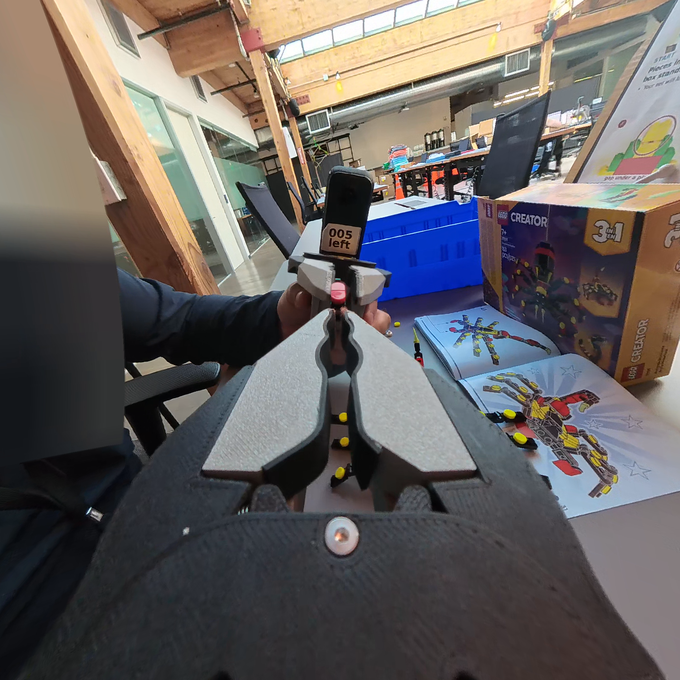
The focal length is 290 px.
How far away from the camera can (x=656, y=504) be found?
6.32 inches

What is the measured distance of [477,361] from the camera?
0.285 metres

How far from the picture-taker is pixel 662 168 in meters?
0.239

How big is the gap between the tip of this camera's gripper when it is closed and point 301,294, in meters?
0.129

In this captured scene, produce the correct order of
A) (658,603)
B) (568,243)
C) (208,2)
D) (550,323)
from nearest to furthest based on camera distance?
(658,603), (568,243), (550,323), (208,2)

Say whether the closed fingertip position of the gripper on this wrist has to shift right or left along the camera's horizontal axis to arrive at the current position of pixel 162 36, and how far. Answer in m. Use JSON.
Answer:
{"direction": "left", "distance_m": 2.532}

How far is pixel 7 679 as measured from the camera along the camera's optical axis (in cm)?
20.7

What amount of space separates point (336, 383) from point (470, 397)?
0.138 meters

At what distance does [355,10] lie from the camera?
398.7cm

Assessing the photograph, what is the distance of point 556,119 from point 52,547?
21.313 feet

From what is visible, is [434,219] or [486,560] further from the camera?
[434,219]

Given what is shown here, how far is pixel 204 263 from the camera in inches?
45.72

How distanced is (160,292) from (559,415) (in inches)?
19.24

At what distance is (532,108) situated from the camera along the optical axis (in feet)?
3.932

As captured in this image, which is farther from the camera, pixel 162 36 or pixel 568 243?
pixel 162 36

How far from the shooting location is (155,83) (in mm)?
3688

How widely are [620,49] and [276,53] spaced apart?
5.831m

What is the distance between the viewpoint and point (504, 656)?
0.125ft

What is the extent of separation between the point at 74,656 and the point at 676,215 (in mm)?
288

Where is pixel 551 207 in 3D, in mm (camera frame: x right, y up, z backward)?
(170, 106, -229)

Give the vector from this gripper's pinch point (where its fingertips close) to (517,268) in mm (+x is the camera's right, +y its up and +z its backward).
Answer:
(187, 61, -148)

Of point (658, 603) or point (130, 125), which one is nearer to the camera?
point (658, 603)

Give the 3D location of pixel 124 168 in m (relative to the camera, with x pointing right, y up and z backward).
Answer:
(-0.661, 0.527, -0.874)

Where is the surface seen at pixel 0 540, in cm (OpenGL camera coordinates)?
(-27.2, -16.1, -22.8)

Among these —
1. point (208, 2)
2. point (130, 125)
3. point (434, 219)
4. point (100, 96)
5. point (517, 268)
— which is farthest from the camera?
point (208, 2)

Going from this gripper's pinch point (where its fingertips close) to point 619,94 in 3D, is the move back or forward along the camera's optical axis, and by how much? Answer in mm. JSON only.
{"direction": "forward", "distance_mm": 138}

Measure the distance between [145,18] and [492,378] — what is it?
6.051m
